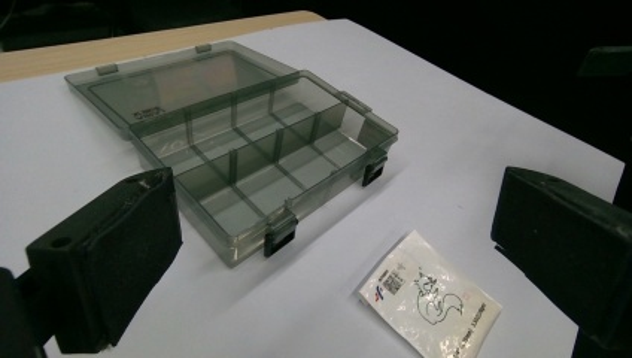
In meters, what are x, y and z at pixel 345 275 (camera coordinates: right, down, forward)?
(0.021, 0.070, 0.238)

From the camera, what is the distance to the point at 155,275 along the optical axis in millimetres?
75

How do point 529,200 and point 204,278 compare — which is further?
point 204,278

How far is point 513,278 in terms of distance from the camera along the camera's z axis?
268mm

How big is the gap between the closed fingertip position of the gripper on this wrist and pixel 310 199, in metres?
0.137

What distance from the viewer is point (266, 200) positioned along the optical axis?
0.270m

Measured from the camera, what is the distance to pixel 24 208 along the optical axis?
22.1 cm

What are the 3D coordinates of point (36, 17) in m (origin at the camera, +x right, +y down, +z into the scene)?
(-1.337, -0.775, 1.540)

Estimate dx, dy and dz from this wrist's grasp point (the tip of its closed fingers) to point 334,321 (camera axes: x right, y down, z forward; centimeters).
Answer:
(0.2, 9.2, 10.1)

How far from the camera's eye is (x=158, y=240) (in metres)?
0.077

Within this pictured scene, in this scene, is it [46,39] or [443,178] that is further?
[46,39]

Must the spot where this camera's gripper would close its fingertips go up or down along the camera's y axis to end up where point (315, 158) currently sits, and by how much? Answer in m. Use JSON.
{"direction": "up", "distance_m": 0.022}

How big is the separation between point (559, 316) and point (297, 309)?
0.681ft

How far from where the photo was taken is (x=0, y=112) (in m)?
0.276

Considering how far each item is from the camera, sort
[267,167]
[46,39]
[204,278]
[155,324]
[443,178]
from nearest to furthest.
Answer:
1. [155,324]
2. [204,278]
3. [267,167]
4. [443,178]
5. [46,39]

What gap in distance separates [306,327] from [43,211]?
0.197 meters

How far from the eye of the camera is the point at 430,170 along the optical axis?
0.346 m

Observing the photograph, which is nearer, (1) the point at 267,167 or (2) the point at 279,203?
(2) the point at 279,203

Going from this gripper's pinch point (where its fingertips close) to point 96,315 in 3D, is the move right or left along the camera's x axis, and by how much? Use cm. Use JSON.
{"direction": "left", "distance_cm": 4.9}

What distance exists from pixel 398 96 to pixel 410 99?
0.057 feet

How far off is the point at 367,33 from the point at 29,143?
1.700ft

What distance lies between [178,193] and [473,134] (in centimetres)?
36.4

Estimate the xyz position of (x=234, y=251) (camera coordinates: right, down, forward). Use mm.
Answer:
(-52, 46, 207)

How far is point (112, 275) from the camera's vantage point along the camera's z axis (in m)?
0.060

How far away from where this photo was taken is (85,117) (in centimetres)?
29.5

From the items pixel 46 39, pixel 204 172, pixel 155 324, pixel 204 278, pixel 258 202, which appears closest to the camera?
pixel 155 324

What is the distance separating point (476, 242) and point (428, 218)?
0.150 feet
